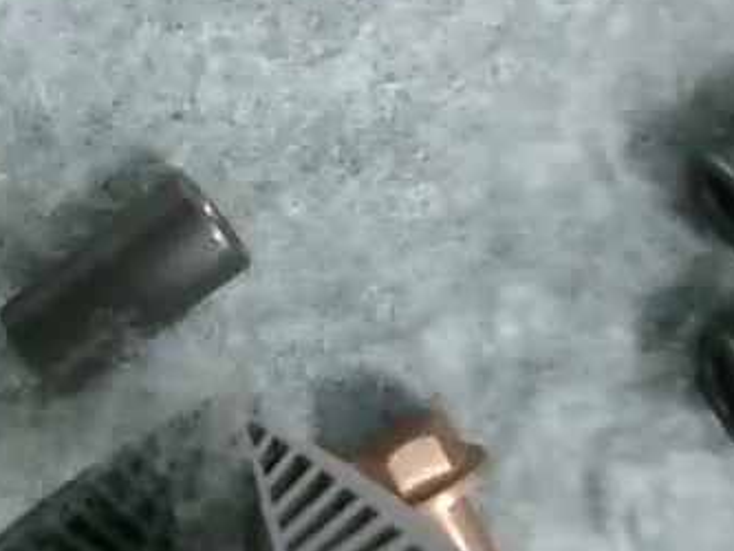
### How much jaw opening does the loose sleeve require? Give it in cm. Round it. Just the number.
2

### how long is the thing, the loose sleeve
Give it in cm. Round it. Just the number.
3

